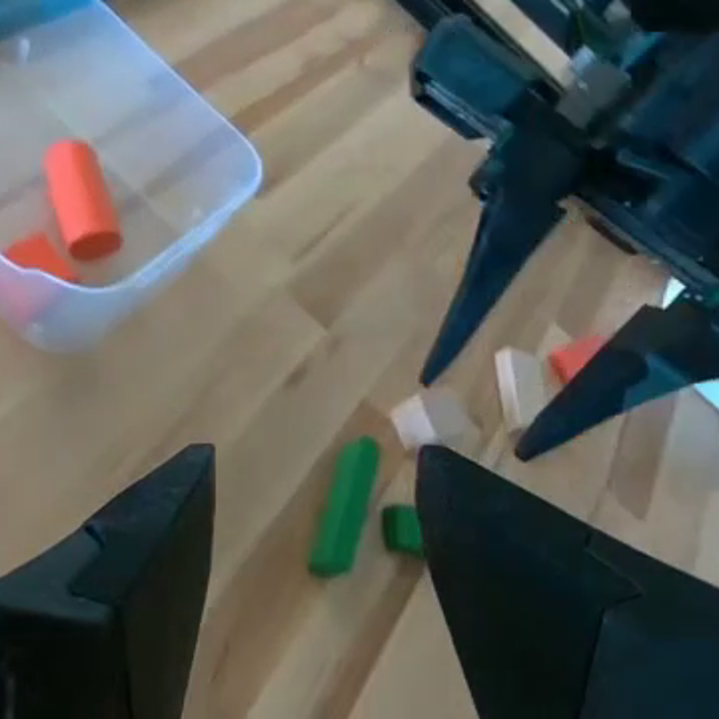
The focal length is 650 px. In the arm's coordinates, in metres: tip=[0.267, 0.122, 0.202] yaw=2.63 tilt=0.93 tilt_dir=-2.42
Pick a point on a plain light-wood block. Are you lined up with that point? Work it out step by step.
Plain light-wood block: pixel (518, 368)
Going straight down, the gripper lands at: (90, 631)
Error right in the image ~ 0.275 m
Error up in the image ~ 0.188 m
Image right, in the arm's axes = (cos(yaw), sin(yaw)) = (cos(2.63), sin(2.63)) = (-0.872, 0.490)
Image up, in the arm's axes = (-sin(yaw), cos(yaw)) = (-0.490, -0.872)
Move = error right * image right + error up * image up = 0.275 * (-0.872, 0.490) + 0.188 * (-0.490, -0.872) = (-0.332, -0.029) m
Target = tip + move = (0.267, 0.122) + (-0.332, -0.029) = (-0.065, 0.093) m
Distance to move = sqrt((-0.332)**2 + (-0.029)**2) = 0.333 m
Lined up (within 0.02 m)? 0.333 >= 0.02, so no
